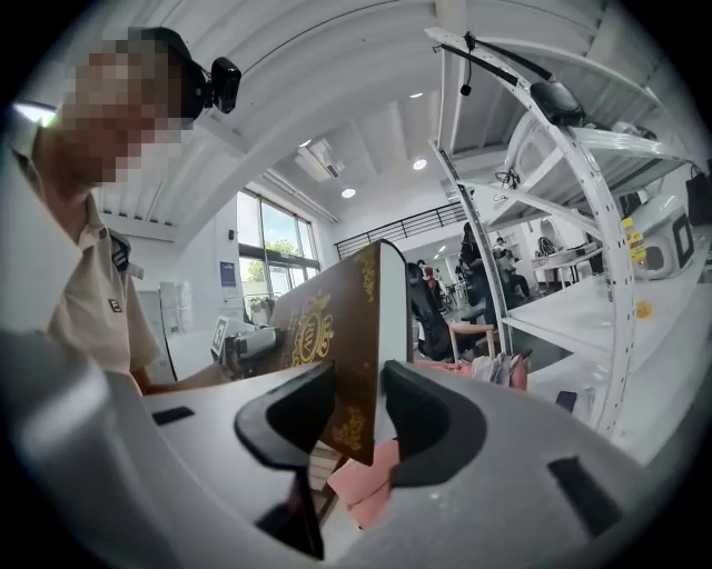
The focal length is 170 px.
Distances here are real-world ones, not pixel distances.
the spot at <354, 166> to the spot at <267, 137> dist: 15.3 feet
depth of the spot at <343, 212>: 22.0 feet
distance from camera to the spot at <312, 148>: 12.3 feet
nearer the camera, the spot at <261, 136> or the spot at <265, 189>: The spot at <261, 136>
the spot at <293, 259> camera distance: 16.3 feet
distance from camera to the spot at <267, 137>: 3.4 feet
